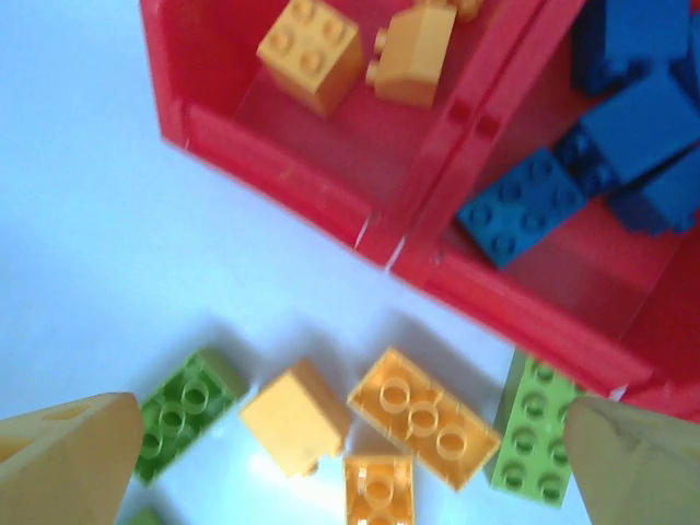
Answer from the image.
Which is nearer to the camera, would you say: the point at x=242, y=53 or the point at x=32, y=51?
point at x=242, y=53

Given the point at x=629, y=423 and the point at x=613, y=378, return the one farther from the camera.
point at x=613, y=378

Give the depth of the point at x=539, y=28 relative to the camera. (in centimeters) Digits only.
13.2

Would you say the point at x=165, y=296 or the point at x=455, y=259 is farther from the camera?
point at x=165, y=296

